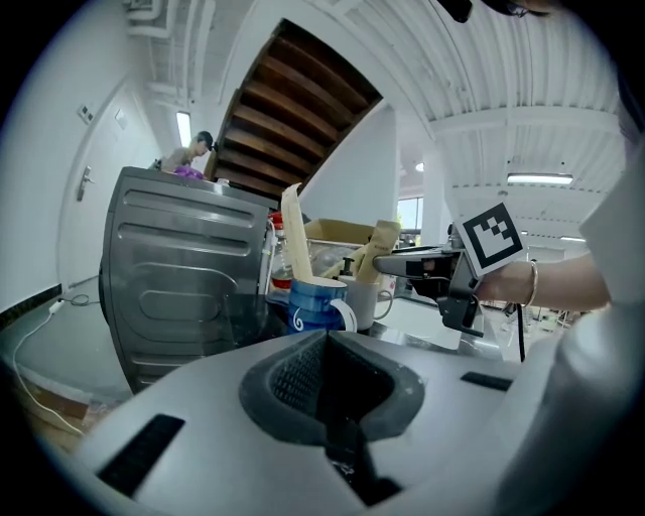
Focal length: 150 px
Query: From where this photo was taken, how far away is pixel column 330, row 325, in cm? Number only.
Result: 17.0
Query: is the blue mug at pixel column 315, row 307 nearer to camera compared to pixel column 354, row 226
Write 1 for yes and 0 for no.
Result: 1
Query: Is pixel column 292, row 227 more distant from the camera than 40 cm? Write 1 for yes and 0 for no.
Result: 0
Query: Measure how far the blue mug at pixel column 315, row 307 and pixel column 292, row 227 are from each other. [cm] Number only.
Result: 9.7
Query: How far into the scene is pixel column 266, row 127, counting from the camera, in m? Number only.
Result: 1.258
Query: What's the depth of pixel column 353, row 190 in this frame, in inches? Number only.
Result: 60.2
